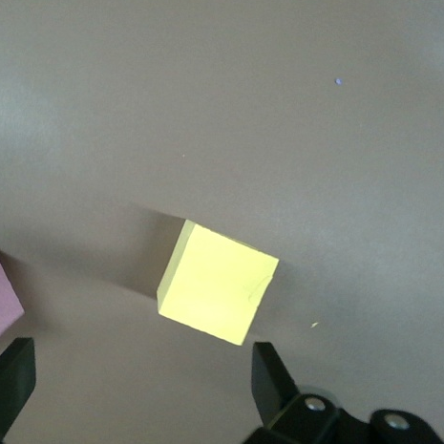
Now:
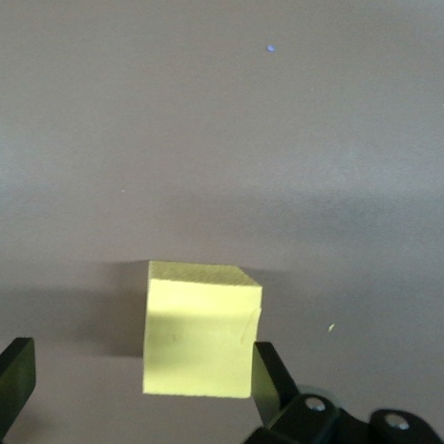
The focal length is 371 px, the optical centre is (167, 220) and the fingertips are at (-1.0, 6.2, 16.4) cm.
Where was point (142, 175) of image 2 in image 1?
[203, 148]
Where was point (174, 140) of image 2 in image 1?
[237, 129]
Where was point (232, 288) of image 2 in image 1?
[255, 253]
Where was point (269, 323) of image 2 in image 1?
[265, 303]
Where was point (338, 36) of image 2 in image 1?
[394, 89]
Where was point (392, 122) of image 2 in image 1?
[416, 173]
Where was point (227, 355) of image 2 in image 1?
[235, 305]
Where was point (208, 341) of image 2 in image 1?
[223, 288]
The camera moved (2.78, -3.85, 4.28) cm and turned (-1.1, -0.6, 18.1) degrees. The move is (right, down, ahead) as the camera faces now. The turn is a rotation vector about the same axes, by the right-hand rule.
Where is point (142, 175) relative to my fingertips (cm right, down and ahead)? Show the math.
Same point in image 1: (203, 148)
Lens distortion: small
With the camera's turn undone = (203, 148) rotated by (1.1, 0.6, -18.1) degrees = (182, 132)
Parallax in y = 132 - 175 = -43 px
Pixels from centre = 132 - 220 = -88 px
Depth = (focal length * move down - pixels from centre * move ahead) / parallax = (371 * (-3.85) - (-88) * 4.28) / (-43) = (-1428.35 - (-376.64)) / (-43) = -1051.71 / (-43) = 24.5 cm
Right of the camera = (x - centre x) * depth / focal length = (142 - 167) * 24.5 / 371 = -1.7 cm
Down from the camera = (y - centre y) * depth / focal length = (175 - 220) * 24.5 / 371 = -3.0 cm
From the fingertips = (right, down, depth) - fingertips = (-1.7, -3.0, 24.5) - (-1.0, 6.2, 16.4) = (-0.7, -9.2, 8.1) cm
Between the fingers? no
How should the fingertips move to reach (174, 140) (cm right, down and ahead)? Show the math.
Same point in image 1: (237, 129)
Lens distortion: small
With the camera's turn undone = (237, 129) rotated by (1.1, 0.6, -18.1) degrees = (208, 103)
Parallax in y = 103 - 140 = -37 px
Pixels from centre = 103 - 220 = -117 px
Depth = (focal length * move down - pixels from centre * move ahead) / parallax = (371 * (-3.85) - (-117) * 4.28) / (-37) = (-1428.35 - (-500.76)) / (-37) = -927.59 / (-37) = 25.1 cm
Right of the camera = (x - centre x) * depth / focal length = (174 - 167) * 25.1 / 371 = 0.5 cm
Down from the camera = (y - centre y) * depth / focal length = (140 - 220) * 25.1 / 371 = -5.4 cm
From the fingertips = (right, down, depth) - fingertips = (0.5, -5.4, 25.1) - (-1.0, 6.2, 16.4) = (1.5, -11.6, 8.7) cm
Between the fingers? no
